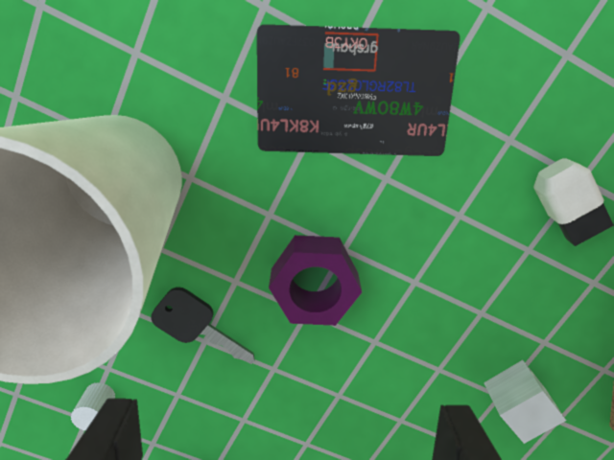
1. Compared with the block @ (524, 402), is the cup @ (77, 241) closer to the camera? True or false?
true
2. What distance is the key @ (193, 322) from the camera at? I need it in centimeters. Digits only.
25.9
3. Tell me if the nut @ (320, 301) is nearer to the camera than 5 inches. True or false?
false
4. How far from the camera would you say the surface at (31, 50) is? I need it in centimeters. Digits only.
21.0
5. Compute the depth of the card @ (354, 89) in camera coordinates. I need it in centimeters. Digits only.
21.6
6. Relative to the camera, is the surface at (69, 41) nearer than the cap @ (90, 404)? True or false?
true
